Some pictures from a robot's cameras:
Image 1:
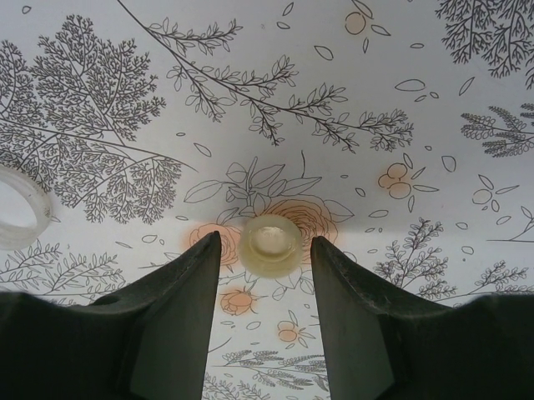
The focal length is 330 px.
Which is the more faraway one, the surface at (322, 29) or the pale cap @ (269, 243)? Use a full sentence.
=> Of the surface at (322, 29) and the pale cap @ (269, 243), the more remote from the camera is the pale cap @ (269, 243).
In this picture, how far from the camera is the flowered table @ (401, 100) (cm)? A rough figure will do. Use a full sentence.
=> Seen from the camera, the flowered table @ (401, 100) lies at a depth of 13 cm.
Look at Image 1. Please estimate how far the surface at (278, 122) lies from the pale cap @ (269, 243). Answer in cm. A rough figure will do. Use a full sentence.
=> The estimated distance from the pale cap @ (269, 243) to the surface at (278, 122) is 6 cm.
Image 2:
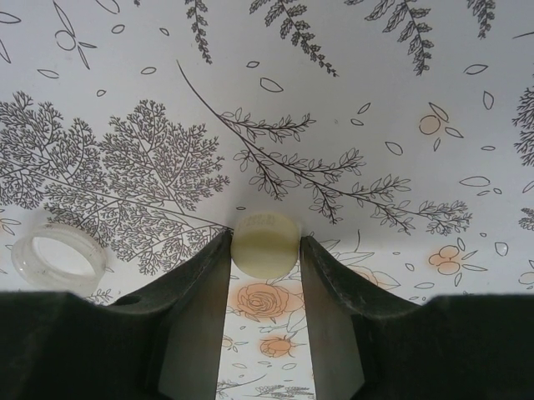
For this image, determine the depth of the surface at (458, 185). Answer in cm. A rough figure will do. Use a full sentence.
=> Looking through the camera, the surface at (458, 185) is about 13 cm away.
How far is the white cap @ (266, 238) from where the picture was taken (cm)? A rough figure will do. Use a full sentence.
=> Along the camera's viewing axis, the white cap @ (266, 238) is 14 cm out.
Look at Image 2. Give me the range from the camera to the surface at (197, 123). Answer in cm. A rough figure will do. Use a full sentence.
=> The surface at (197, 123) appears at a camera distance of 12 cm.
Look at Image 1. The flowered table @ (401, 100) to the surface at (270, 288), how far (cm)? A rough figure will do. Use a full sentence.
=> The actual distance between the flowered table @ (401, 100) and the surface at (270, 288) is close to 11 cm.
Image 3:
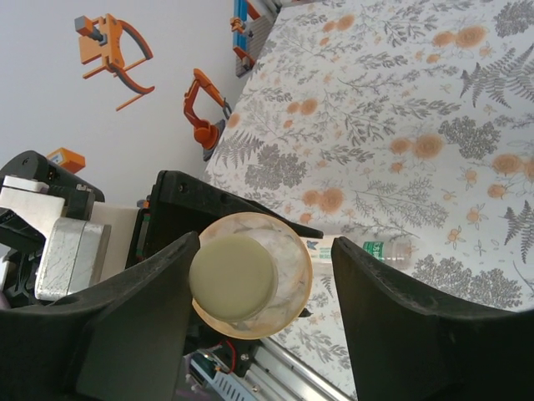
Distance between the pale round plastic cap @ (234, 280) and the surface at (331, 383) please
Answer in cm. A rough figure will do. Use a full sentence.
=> The vector from the pale round plastic cap @ (234, 280) to the surface at (331, 383) has a length of 44 cm.
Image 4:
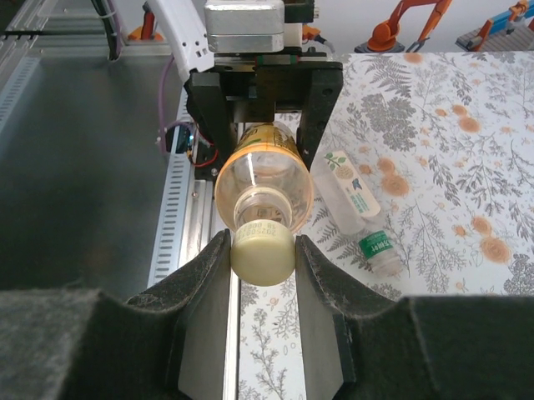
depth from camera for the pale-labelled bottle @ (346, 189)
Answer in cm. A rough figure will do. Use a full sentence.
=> As far as I can tell, the pale-labelled bottle @ (346, 189) is 47 cm from the camera.
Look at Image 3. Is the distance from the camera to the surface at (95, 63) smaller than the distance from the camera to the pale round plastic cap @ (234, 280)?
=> no
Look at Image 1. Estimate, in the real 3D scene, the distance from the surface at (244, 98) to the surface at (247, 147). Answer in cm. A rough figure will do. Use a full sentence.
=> The surface at (244, 98) and the surface at (247, 147) sit about 2 cm from each other.
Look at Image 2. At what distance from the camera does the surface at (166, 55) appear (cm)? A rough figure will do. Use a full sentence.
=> The photo places the surface at (166, 55) at a depth of 11 cm.
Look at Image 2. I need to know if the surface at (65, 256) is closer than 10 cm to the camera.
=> no
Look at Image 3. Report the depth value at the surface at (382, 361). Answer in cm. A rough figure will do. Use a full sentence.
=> Measured from the camera, the surface at (382, 361) is 8 cm away.
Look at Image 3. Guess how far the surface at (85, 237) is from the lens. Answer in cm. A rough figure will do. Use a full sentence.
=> The surface at (85, 237) sits 17 cm from the camera.
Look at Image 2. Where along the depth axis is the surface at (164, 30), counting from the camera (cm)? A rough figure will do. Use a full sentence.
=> In camera coordinates, the surface at (164, 30) has a depth of 11 cm.
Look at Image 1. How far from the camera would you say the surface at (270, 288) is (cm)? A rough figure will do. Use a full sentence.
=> Along the camera's viewing axis, the surface at (270, 288) is 18 cm out.
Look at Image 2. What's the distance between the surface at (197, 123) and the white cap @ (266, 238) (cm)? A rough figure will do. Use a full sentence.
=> The Euclidean distance from the surface at (197, 123) to the white cap @ (266, 238) measures 5 cm.
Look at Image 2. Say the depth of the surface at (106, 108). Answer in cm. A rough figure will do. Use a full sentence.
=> From the lens, the surface at (106, 108) is about 12 cm away.
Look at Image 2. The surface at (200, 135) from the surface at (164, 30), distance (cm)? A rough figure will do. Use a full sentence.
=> The direct distance between the surface at (200, 135) and the surface at (164, 30) works out to 4 cm.
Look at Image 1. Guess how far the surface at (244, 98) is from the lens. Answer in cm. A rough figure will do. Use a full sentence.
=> Relative to the camera, the surface at (244, 98) sits at a depth of 13 cm.
